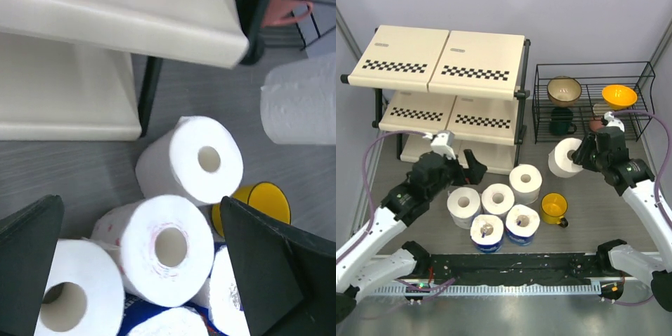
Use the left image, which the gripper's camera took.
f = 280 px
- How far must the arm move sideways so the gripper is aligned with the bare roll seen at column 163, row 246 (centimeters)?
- Around 2.0 cm right.
